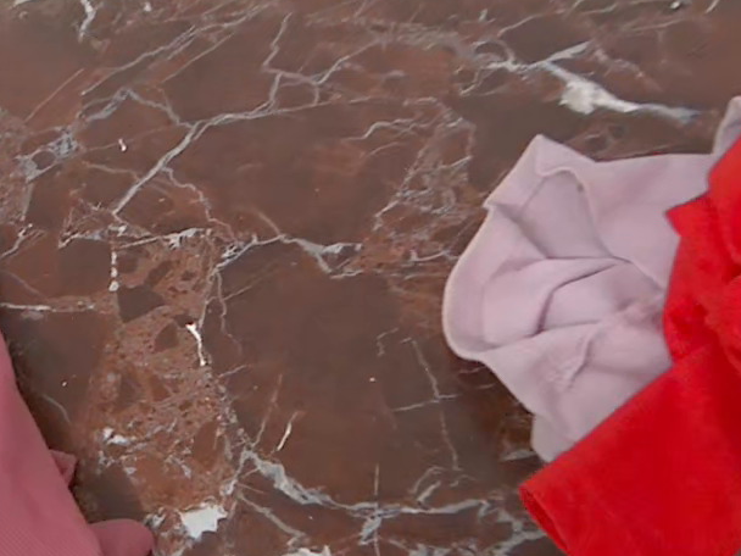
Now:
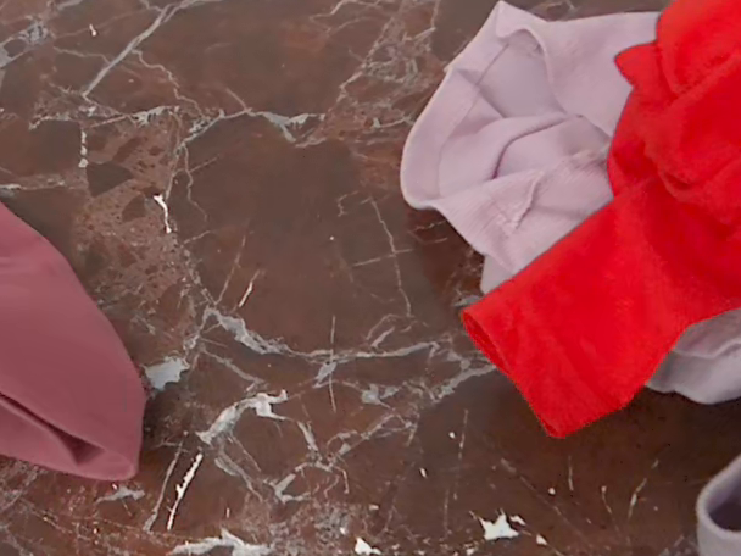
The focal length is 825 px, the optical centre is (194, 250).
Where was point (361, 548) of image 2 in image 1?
out of view
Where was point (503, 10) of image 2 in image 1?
[541, 144]
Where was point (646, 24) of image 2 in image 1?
[693, 171]
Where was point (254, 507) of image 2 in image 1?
out of view
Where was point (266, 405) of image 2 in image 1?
out of view
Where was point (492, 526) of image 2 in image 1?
out of view
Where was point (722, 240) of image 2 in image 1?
out of view
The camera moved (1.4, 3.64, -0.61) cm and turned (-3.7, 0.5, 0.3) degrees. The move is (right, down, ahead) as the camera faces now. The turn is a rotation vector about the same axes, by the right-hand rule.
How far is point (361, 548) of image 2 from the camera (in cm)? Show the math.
Match in image 1: out of view, so can't triangulate
Depth by eye ≈ 31.7 cm
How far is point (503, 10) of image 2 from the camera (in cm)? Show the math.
Match in image 1: (541, 144)
Lens distortion: small, but non-square pixels can throw off triangulation
Depth by eye ≈ 41.5 cm
